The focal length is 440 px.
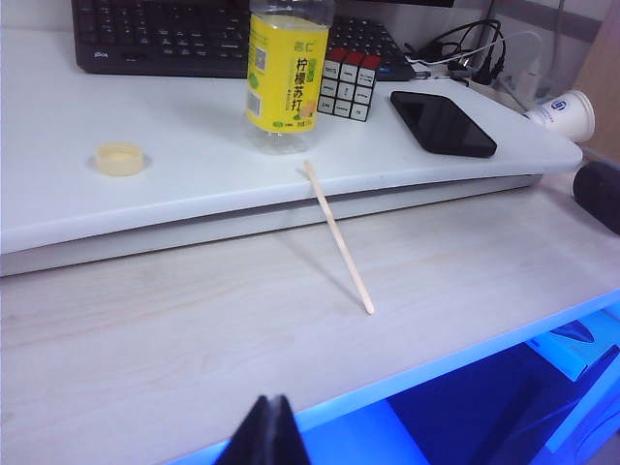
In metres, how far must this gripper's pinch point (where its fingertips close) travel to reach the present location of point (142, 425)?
0.18

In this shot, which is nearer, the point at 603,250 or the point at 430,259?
the point at 430,259

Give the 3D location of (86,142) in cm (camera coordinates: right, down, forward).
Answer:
(-18.8, -7.4, 35.9)

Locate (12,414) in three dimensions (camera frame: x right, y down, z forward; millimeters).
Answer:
(-159, 94, 228)

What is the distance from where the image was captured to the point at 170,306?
1.002 feet

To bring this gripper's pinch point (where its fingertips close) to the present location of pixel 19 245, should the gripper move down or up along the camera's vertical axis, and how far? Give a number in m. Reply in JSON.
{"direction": "up", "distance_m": 0.031}

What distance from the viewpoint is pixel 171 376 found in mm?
263

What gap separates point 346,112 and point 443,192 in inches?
5.41

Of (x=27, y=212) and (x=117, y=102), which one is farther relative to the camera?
(x=117, y=102)

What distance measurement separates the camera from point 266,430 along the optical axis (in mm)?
89

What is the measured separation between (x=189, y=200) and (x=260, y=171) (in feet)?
0.23

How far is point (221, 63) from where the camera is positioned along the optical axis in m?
0.53

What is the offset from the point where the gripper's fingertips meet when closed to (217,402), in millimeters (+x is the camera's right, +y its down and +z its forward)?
(-49, 59, 159)

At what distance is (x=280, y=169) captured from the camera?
37.8 cm

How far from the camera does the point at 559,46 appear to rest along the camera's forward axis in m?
0.80

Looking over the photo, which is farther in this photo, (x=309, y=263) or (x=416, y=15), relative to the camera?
(x=416, y=15)

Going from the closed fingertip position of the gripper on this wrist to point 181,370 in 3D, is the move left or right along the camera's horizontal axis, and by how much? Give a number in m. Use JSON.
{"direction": "left", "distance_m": 0.073}

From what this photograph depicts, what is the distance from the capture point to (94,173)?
326 millimetres

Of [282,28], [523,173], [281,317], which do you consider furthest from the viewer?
[523,173]

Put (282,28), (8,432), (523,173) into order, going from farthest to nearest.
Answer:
(523,173) > (282,28) > (8,432)

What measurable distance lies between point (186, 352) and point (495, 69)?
743 mm

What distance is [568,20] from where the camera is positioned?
2.573 feet

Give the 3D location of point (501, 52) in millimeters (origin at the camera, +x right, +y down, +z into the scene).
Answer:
(342, -338, 827)

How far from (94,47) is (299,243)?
1.074 ft

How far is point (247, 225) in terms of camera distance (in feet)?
1.21

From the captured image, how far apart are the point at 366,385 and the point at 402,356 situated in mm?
38

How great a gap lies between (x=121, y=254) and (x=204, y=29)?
0.36 m
